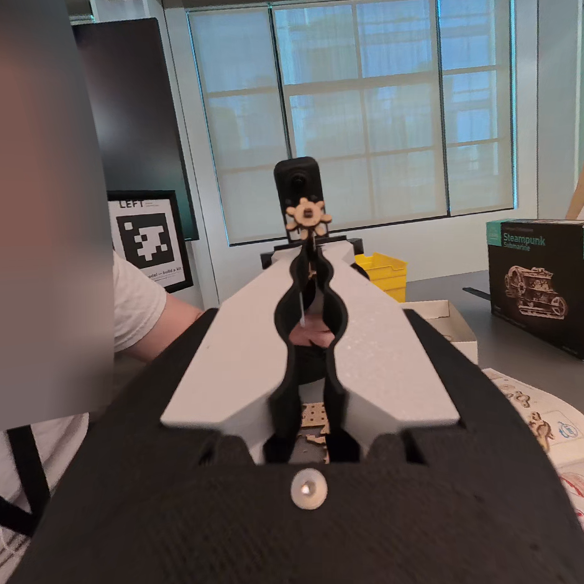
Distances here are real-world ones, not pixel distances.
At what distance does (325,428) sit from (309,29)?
344.9cm

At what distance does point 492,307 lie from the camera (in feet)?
1.769

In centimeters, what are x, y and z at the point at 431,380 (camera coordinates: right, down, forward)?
(3.3, 2.1, 7.1)

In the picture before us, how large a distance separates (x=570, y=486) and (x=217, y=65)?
3.441 meters

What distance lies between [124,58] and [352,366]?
178.9 centimetres

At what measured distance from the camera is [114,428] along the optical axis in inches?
2.67

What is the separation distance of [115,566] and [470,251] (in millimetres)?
3584

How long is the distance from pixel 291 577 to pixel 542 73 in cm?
409.6

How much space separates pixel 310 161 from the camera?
0.951 ft

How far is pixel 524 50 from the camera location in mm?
2636

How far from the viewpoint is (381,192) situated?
3002 mm

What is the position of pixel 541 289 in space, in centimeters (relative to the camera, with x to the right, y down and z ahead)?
(35.5, -0.4, 41.3)

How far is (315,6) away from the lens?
2619 mm

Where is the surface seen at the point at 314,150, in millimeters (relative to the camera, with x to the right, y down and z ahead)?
(230, -1376, 2904)

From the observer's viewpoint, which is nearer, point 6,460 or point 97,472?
point 97,472

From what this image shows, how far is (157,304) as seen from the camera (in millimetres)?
454

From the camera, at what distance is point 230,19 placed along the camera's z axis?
263.7 cm

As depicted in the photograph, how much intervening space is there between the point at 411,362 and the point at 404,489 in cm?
3.1

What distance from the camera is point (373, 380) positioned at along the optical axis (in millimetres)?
73

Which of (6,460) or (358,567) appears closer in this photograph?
(358,567)
